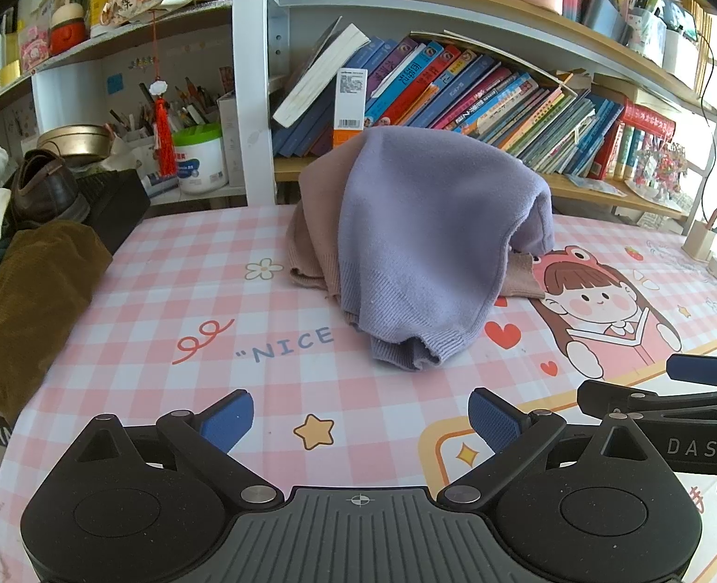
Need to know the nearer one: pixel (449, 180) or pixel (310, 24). pixel (449, 180)
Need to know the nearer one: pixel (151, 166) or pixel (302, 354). pixel (302, 354)
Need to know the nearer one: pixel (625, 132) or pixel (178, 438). pixel (178, 438)
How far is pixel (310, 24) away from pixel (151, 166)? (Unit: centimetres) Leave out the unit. 40.2
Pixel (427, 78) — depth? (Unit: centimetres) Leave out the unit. 45.0
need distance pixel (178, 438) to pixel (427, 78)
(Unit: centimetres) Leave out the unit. 54.2
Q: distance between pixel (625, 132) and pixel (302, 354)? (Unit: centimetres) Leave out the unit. 81.5
